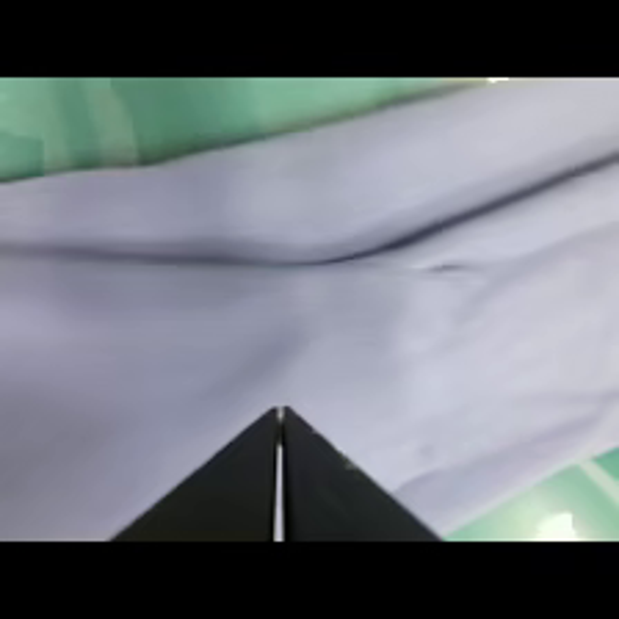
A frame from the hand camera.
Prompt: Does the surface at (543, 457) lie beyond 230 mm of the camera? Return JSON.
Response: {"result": true}

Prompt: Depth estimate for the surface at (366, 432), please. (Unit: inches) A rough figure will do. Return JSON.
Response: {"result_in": 12}

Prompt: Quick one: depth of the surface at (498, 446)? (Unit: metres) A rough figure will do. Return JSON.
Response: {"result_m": 0.33}

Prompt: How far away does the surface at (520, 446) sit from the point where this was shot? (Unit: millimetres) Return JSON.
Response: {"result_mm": 339}

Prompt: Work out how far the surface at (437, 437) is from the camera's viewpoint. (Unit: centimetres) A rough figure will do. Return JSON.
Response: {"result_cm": 32}

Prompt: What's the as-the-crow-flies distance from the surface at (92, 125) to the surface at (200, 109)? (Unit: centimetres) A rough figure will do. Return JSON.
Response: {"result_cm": 4}

